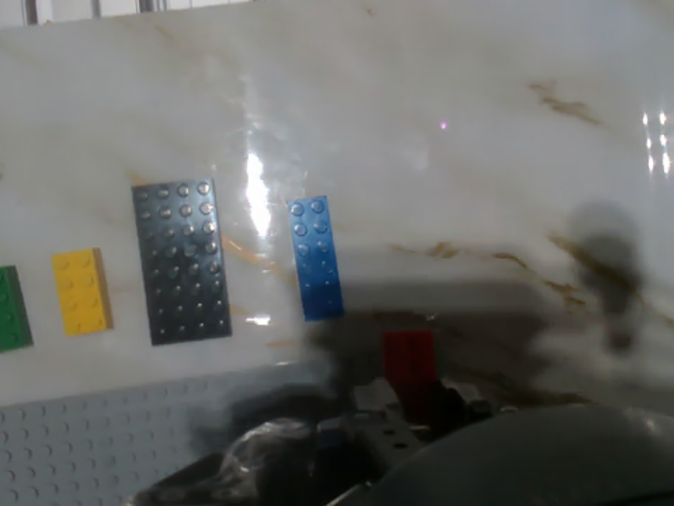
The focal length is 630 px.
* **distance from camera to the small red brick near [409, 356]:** 215 millimeters
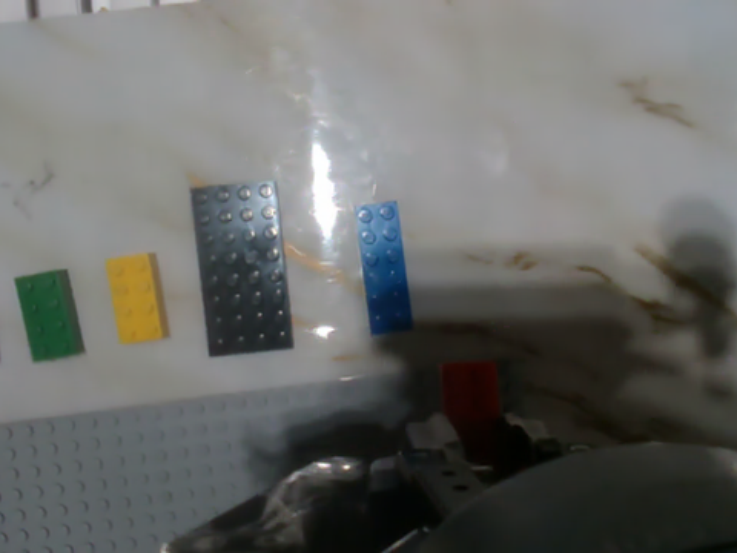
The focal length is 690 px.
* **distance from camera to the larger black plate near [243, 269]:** 260 millimeters
